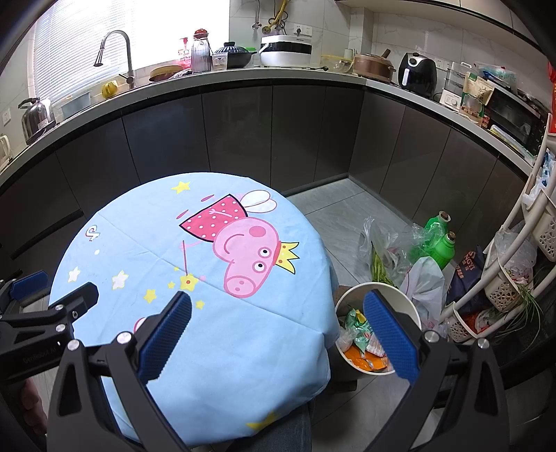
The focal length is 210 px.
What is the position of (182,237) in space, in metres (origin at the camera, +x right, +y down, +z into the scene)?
(-0.171, 0.011, 0.354)

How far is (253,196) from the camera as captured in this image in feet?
1.434

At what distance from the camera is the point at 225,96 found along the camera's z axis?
756 mm

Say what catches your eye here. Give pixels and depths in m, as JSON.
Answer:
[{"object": "white bin", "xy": [348, 299], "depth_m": 0.407}]

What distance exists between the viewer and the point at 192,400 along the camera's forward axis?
0.173 metres

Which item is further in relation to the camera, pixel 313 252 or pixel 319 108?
pixel 319 108

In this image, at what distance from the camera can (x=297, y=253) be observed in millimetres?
336

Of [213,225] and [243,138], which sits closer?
[213,225]

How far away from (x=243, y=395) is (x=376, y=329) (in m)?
0.189

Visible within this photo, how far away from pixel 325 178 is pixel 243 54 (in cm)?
100.4

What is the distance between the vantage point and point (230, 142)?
918 millimetres

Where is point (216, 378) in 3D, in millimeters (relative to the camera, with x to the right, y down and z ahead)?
(-73, 172, 199)

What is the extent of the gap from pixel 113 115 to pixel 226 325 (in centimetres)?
84.8

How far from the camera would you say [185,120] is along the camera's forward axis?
0.735 meters

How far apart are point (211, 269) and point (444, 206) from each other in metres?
1.245

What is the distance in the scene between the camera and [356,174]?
4.920ft

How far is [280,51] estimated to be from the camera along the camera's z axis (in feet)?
2.857

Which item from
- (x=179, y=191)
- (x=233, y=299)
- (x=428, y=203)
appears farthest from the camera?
(x=428, y=203)
